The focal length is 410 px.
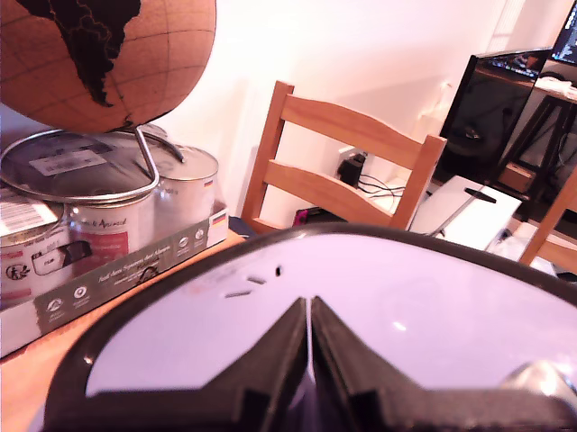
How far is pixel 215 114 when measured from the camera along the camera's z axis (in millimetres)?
753

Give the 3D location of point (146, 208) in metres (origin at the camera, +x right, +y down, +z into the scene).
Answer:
(-0.155, -0.007, 0.438)

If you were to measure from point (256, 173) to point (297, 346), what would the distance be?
2.369 ft

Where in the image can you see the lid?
(406, 306)

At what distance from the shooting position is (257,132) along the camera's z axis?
0.871 metres

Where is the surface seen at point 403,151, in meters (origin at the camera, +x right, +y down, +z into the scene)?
(0.182, -0.103, 0.665)

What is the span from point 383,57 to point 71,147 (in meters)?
0.921

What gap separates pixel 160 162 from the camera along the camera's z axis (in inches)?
19.57

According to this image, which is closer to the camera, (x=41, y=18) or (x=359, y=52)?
(x=41, y=18)

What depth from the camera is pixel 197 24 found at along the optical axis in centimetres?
35.5

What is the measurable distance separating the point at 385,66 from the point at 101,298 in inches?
40.58

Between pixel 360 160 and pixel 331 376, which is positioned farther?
pixel 360 160

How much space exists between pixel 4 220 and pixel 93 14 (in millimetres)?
192

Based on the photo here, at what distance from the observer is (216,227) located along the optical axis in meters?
0.553

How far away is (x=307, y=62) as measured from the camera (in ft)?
2.936

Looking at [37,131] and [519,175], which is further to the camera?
[519,175]

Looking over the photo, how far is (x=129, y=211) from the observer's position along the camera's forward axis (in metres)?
0.419

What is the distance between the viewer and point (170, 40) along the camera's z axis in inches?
13.24
